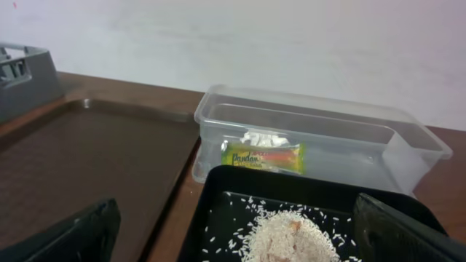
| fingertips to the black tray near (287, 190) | 228 millimetres |
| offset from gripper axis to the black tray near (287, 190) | right 72 millimetres and down 127 millimetres |
